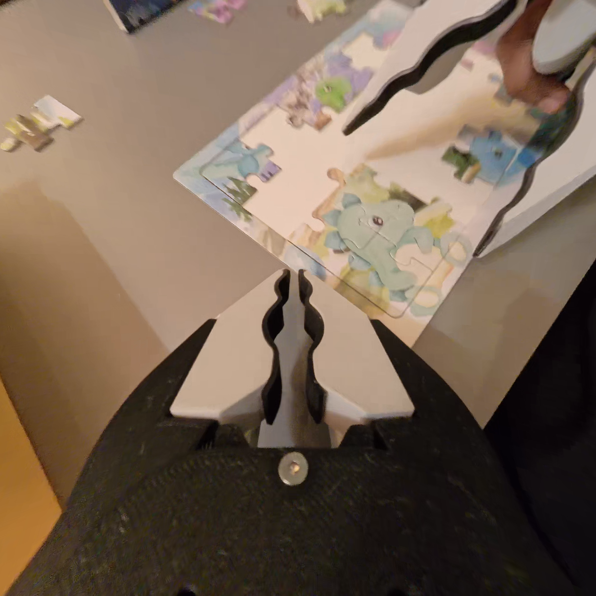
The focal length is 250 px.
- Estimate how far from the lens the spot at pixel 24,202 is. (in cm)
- 19.0 cm.
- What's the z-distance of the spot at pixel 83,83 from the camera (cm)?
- 23.0 cm.
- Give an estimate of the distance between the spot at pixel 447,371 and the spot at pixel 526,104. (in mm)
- 251 mm.
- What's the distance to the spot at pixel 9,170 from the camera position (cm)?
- 20.0 cm.
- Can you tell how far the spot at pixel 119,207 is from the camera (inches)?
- 7.4 in.
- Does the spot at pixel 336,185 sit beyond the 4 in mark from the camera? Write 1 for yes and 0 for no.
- 1
